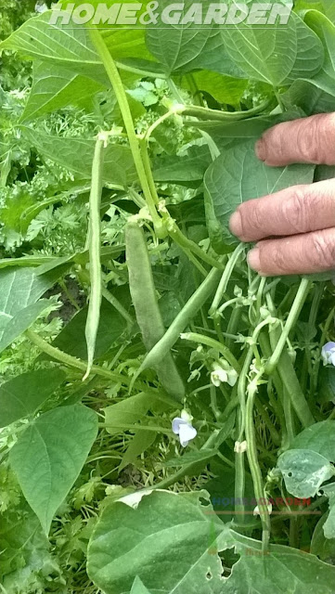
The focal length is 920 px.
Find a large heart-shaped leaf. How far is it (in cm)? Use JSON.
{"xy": [156, 546], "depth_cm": 49.2}
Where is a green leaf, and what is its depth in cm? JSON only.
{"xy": [53, 457], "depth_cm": 48.6}
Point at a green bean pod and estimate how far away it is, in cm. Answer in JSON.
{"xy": [94, 251], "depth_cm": 46.2}
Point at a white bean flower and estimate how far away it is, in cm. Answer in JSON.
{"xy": [184, 428], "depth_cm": 50.4}
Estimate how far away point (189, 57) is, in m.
0.492
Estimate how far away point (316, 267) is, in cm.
48.9
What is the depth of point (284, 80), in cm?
48.5
